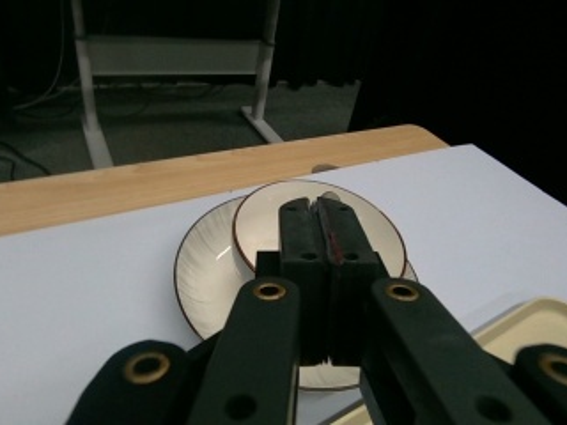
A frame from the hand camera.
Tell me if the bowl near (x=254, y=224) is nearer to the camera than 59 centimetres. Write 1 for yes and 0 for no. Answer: 1
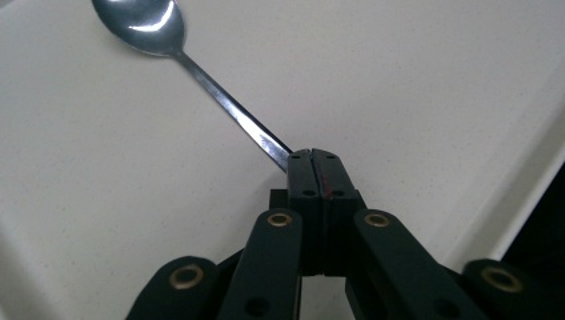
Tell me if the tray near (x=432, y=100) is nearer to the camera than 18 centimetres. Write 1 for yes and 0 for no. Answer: 1
